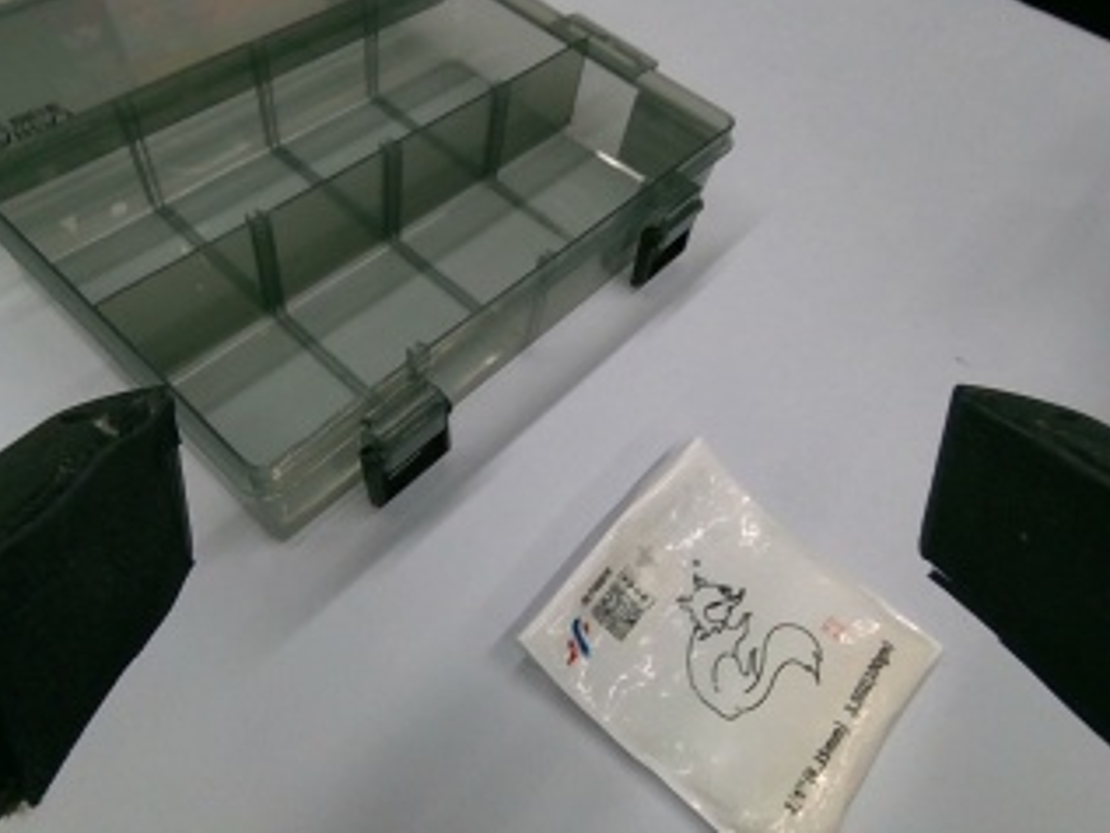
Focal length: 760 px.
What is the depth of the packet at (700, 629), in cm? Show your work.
Actual span ≈ 8.2 cm
Edges: (597, 542), (866, 771)
Apparent span = √((866 - 597)² + (771 - 542)²) = 353 px
Depth = focal length · actual span / apparent span = 760 · 8.2 / 353 = 17.7 cm
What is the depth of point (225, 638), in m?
0.180
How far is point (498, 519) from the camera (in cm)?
20.7
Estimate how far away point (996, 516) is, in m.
0.079
